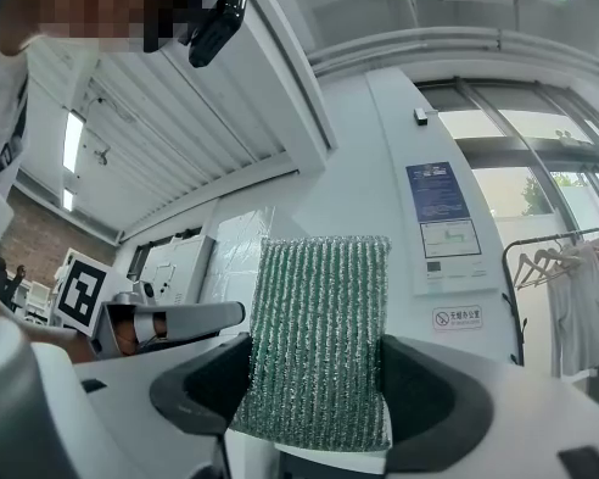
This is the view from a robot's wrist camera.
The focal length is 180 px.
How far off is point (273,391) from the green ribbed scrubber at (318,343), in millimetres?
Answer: 35
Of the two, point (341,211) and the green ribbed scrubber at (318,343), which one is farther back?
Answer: point (341,211)
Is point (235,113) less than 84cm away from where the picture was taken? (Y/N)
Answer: N.
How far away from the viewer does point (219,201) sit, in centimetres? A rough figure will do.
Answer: 194
